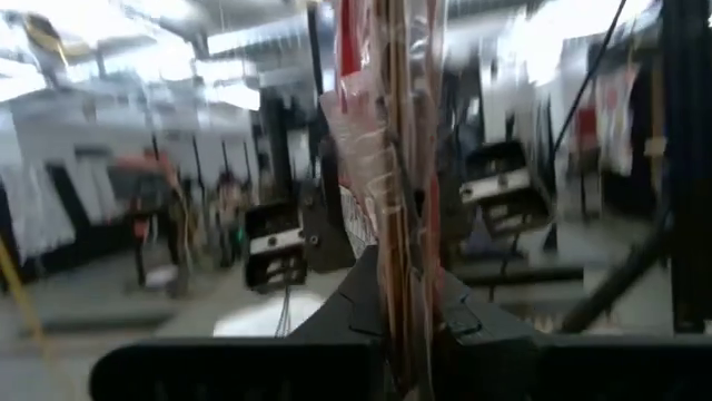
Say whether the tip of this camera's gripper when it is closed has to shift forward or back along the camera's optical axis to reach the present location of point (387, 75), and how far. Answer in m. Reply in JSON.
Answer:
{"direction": "back", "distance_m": 0.036}

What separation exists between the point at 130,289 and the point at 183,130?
6.823ft

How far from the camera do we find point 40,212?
4357 mm

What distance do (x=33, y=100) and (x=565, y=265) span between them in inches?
223.98

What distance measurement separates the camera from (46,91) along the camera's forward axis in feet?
13.991

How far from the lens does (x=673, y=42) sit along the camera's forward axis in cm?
39.4

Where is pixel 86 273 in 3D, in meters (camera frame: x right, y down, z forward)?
(-3.825, 0.969, 4.999)

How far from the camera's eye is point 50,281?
4846 millimetres

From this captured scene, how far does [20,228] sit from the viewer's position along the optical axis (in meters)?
4.281

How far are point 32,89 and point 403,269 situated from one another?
570.0 cm

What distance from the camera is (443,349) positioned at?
0.206 feet

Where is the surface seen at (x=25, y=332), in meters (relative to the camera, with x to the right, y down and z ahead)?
(-3.104, 1.190, 3.319)

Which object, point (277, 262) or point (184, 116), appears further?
point (184, 116)

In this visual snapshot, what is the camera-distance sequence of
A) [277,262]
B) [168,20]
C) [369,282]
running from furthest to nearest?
[168,20] > [277,262] > [369,282]

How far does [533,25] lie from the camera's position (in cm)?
386.0

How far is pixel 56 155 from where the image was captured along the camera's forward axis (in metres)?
4.369

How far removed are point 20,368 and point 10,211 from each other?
251.5 centimetres

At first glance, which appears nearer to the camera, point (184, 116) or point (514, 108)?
point (514, 108)

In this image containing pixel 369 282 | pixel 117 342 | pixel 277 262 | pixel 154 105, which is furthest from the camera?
pixel 154 105

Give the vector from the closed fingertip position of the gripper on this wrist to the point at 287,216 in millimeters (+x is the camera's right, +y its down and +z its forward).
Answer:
(-56, -11, 120)

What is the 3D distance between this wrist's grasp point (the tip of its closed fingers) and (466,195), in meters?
0.115

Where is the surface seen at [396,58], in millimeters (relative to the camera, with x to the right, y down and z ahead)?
(8, -30, 73)

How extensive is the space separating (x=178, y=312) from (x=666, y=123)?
3784 millimetres

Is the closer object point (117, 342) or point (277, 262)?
point (277, 262)

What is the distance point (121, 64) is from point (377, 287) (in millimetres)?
5601

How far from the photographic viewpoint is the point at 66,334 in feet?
10.414

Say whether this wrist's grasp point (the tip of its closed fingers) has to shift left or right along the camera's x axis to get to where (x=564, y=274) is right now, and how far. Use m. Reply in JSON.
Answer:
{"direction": "right", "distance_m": 0.439}
